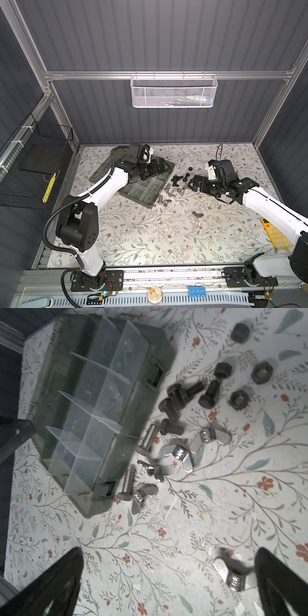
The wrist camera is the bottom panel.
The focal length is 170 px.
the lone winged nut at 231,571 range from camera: 20.6 cm.
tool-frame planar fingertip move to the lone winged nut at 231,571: Right 7.6 cm and down 11.9 cm.
